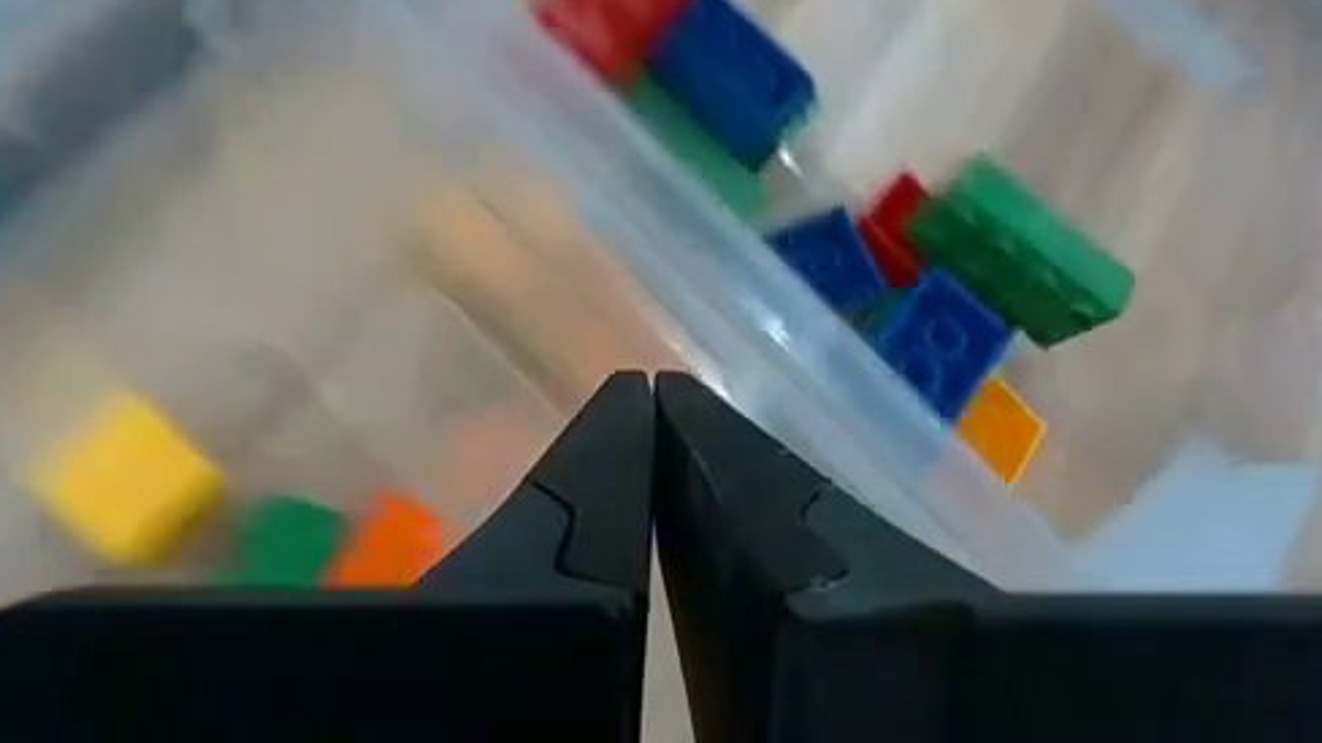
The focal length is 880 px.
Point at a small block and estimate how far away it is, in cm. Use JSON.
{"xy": [822, 250], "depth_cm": 28.0}
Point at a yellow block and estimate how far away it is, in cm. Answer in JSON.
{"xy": [128, 486], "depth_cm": 20.0}
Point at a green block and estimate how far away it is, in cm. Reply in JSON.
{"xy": [990, 231], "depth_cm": 27.1}
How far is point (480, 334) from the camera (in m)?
0.264
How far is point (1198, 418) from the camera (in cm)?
32.7
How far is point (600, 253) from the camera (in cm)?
28.4
